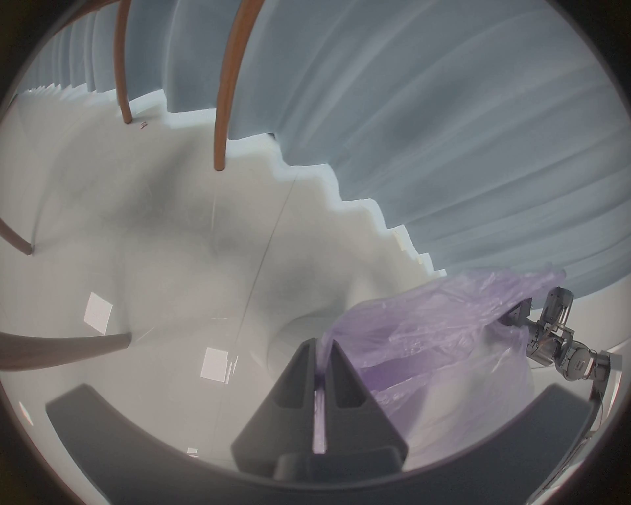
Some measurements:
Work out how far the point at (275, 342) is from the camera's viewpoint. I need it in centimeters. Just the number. 33.4
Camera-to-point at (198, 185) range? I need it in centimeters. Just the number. 32.6
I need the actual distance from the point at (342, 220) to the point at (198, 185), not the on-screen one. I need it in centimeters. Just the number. 40.9
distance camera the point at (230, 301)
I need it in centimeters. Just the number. 31.1
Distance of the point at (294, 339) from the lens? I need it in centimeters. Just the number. 35.7
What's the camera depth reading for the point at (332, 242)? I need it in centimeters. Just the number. 48.3
